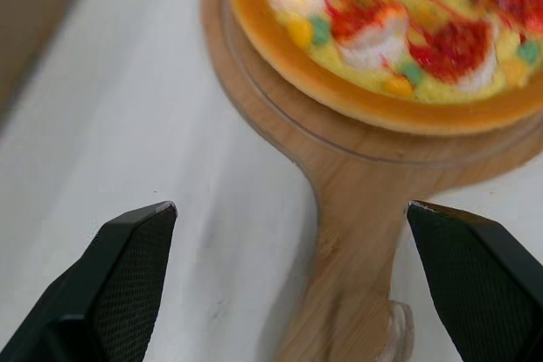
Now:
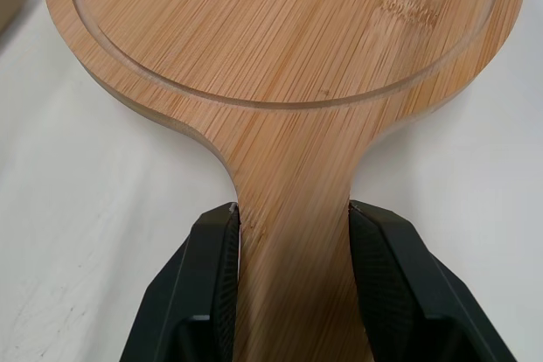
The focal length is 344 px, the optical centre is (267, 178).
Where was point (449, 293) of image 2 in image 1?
on the gripper
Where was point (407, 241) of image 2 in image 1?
on the gripper
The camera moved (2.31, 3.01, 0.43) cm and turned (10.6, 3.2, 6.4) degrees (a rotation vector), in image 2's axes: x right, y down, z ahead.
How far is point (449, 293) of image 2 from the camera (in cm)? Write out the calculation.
Match in image 1: it moves with the camera, so can't triangulate
Depth by eye ≈ 6.1 cm
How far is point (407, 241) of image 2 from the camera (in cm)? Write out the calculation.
Match in image 1: it moves with the camera, so can't triangulate
Depth by eye ≈ 7.0 cm
